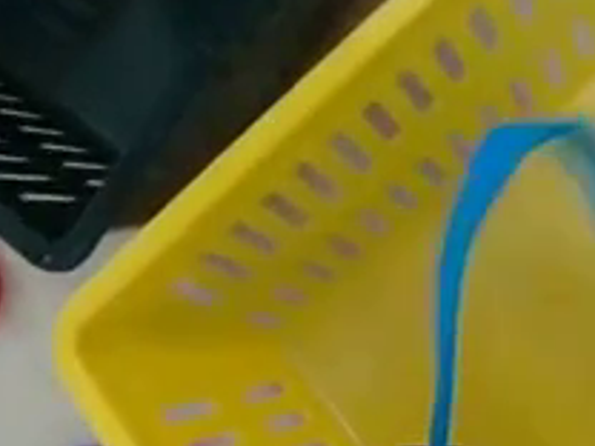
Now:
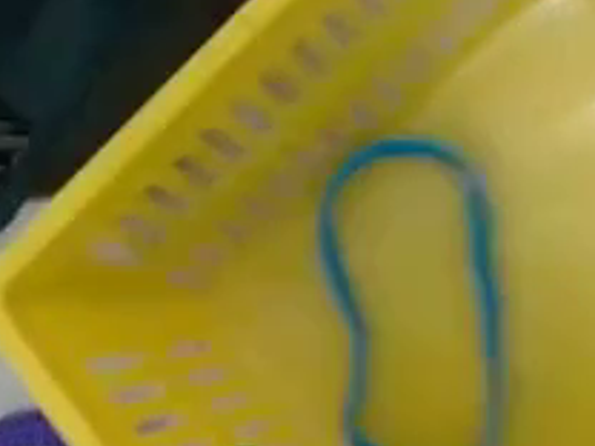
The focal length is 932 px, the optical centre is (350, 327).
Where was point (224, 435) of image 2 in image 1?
out of view
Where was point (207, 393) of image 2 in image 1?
[285, 443]
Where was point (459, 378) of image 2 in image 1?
[557, 438]
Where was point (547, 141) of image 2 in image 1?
out of view
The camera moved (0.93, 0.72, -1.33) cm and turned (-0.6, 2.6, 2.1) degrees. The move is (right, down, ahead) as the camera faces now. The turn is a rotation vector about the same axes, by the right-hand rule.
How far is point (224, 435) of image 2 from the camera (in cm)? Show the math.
Match in image 1: out of view, so can't triangulate
Estimated depth ≈ 17.7 cm
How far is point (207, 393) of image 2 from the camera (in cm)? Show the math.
Match in image 1: (285, 443)
Lens distortion: small
With the camera's turn undone = (285, 443) rotated by (0.6, -2.6, -2.1) degrees = (247, 437)
Parallax in y = 437 - 393 = 44 px
Pixels from centre = 437 - 327 = 110 px
Depth = (focal length * move down - pixels from centre * move ahead) / parallax = (932 * 0.72 - 110 * (-1.33)) / 44 = (671.04 - (-146.3)) / 44 = 817.34 / 44 = 18.6 cm
